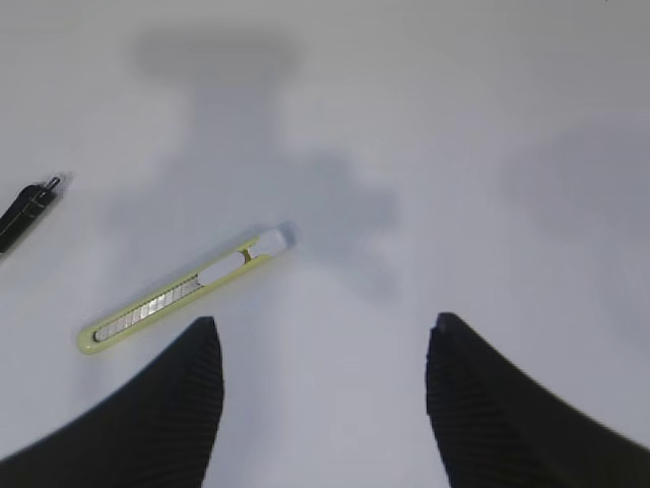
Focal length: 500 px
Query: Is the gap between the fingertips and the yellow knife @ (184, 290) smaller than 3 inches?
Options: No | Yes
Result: No
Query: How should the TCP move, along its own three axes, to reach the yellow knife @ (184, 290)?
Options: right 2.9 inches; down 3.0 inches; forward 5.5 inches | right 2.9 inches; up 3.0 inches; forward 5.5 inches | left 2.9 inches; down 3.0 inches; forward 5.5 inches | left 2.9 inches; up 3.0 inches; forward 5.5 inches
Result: left 2.9 inches; down 3.0 inches; forward 5.5 inches
